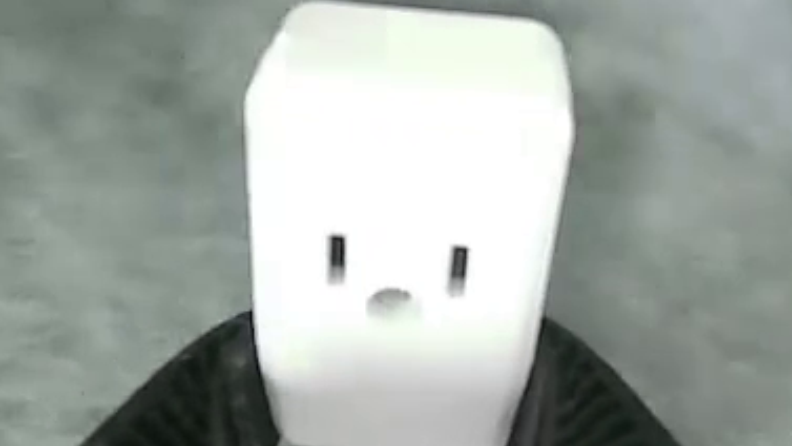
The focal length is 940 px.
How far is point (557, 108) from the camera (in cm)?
9.0
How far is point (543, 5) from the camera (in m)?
0.11
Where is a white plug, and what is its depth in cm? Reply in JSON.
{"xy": [412, 131], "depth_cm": 9.0}
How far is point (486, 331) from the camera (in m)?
0.10
